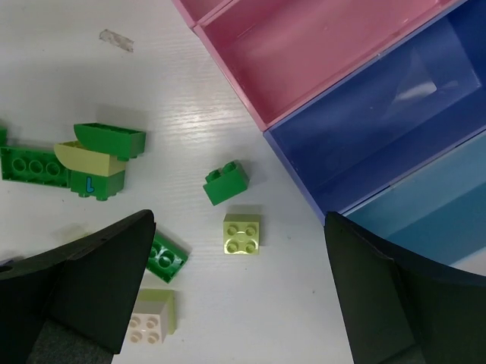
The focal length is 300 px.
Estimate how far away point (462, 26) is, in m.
0.222
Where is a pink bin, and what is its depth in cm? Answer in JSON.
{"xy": [281, 51], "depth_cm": 23.9}
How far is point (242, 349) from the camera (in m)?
0.309
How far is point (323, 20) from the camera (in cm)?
23.3
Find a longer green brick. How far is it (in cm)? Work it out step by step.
Pixel: (24, 164)
Edge pixels: (32, 183), (36, 149)
Size in pixels = sqrt((36 - 32)**2 + (183 - 149)**2) = 34 px
Actual size ~ 3.2 cm
Distance from the camera = focal length * actual size / size in pixels = 300 * 3.2 / 34 = 28.2 cm
